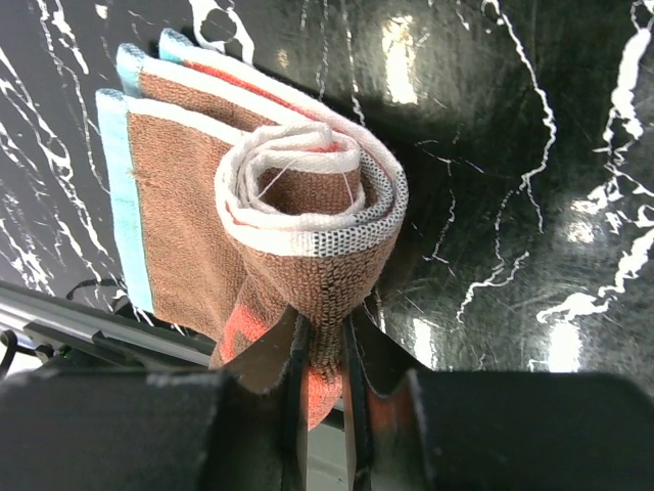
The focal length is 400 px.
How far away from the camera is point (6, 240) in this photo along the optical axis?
35.2cm

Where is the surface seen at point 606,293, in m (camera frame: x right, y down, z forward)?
(0.091, 0.014, 0.130)

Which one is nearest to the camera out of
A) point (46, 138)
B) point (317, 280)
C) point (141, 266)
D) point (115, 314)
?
point (317, 280)

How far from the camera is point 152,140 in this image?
0.170m

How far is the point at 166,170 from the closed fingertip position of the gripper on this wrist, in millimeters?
93

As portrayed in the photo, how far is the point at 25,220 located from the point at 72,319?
0.386 ft

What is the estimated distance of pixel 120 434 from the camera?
0.031 m

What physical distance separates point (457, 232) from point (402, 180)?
3.8cm

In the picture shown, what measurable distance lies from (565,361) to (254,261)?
0.404ft

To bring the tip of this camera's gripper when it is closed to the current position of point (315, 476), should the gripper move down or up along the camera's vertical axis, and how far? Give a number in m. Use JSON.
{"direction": "down", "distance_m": 0.149}

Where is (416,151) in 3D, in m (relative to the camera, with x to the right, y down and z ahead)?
(0.029, -0.033, 0.136)

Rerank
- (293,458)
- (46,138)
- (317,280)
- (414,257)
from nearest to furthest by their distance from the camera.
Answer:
(293,458) < (317,280) < (414,257) < (46,138)

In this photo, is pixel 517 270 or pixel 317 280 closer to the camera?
pixel 317 280

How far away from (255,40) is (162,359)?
27.4 centimetres

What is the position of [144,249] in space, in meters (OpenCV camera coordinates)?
(-0.097, 0.000, 0.208)

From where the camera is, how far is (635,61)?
9.8cm

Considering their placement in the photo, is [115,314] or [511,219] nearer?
[511,219]

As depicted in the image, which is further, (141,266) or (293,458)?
(141,266)

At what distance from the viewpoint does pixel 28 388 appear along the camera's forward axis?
33 millimetres

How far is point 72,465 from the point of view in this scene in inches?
1.17

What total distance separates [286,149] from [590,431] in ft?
0.350

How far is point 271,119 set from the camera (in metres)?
0.145

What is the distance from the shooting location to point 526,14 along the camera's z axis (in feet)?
0.337

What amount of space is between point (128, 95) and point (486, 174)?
14.8 cm

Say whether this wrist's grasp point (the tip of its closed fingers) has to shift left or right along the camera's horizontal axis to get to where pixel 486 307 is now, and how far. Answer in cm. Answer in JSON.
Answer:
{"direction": "right", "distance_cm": 6.2}

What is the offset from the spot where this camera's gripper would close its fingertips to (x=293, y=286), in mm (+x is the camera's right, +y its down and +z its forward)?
(-9, -9, -38)

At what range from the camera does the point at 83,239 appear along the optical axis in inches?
11.14
